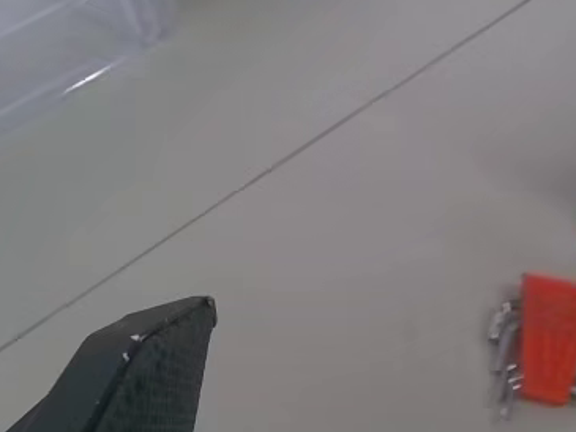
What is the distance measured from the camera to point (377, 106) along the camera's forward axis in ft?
1.027

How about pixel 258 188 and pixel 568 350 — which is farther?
pixel 258 188

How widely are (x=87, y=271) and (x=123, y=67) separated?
0.156 metres

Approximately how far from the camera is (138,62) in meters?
0.380

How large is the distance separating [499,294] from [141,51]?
0.264 metres

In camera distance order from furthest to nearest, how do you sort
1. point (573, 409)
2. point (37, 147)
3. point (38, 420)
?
point (37, 147) → point (573, 409) → point (38, 420)

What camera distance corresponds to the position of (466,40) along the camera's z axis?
0.343 meters

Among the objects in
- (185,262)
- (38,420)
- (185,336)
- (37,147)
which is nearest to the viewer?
(38,420)

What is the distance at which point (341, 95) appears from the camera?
1.064 feet

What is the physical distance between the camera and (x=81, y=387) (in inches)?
2.72

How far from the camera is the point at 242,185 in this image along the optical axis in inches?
11.35

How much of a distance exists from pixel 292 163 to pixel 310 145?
1.4 centimetres

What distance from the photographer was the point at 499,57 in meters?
0.326

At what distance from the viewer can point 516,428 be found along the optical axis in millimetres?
183

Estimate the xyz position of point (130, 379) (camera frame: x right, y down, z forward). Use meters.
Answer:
(-0.017, 0.018, 0.071)

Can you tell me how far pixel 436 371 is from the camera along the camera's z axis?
20.3 cm

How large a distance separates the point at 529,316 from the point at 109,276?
165 millimetres

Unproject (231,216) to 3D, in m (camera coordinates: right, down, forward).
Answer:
(-0.023, 0.001, 0.275)

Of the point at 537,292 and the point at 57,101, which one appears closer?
the point at 537,292

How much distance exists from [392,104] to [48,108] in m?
0.187

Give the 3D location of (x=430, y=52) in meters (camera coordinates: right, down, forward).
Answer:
(0.078, -0.089, 0.340)

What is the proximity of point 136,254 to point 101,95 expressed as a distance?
0.130m

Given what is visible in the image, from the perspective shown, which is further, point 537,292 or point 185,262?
point 185,262
